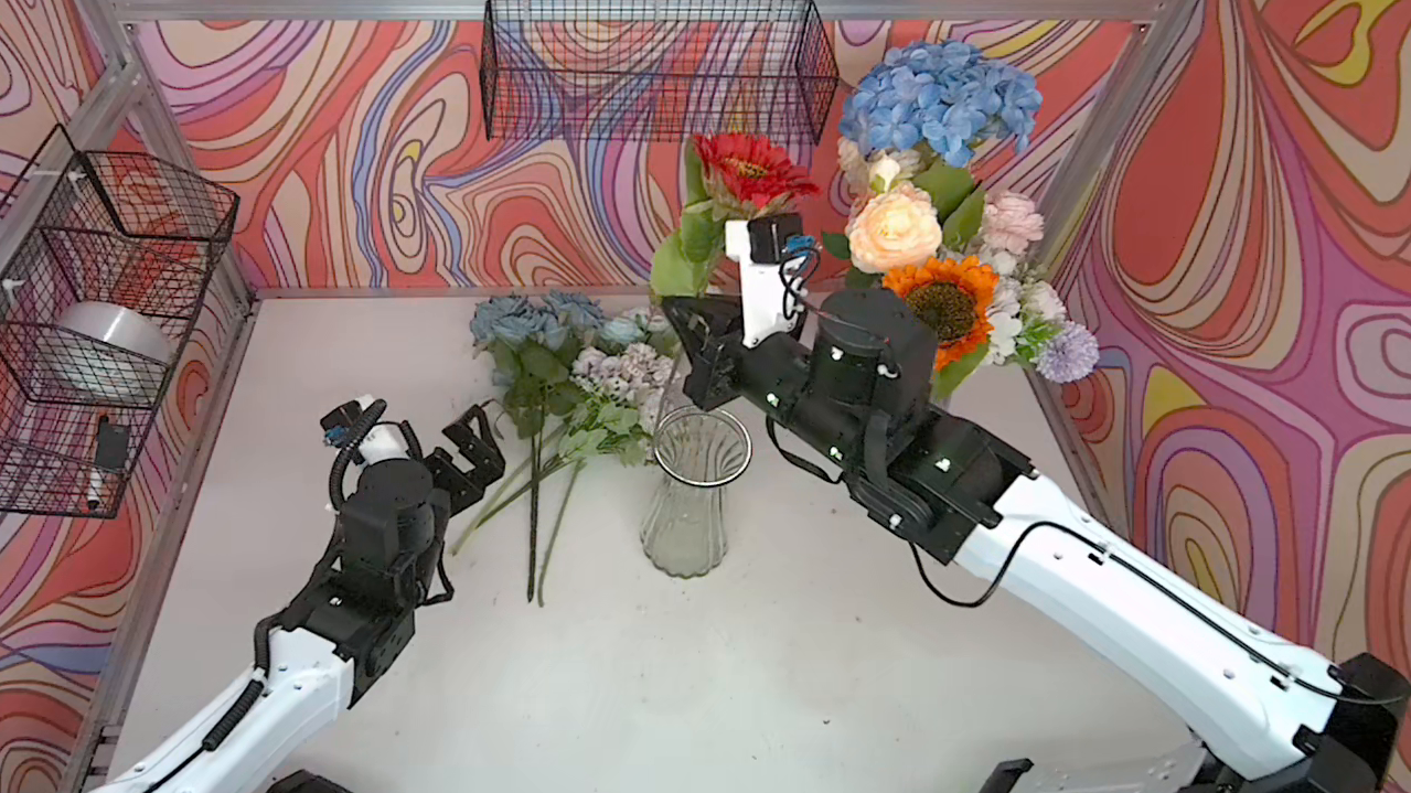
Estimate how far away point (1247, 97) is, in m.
0.841
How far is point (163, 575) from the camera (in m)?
0.956
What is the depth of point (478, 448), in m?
0.727
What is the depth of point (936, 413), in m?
0.547
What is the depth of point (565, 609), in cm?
91.9
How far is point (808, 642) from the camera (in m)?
0.891
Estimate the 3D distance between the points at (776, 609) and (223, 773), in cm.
61.9
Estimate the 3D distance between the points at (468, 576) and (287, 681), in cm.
41.5
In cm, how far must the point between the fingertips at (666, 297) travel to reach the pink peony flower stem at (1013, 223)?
43.8
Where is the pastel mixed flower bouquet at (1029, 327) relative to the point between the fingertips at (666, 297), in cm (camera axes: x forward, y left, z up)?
11.9, -36.6, -1.9
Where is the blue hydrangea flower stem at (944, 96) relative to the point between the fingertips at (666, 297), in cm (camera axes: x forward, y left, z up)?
8.3, -26.7, 19.5
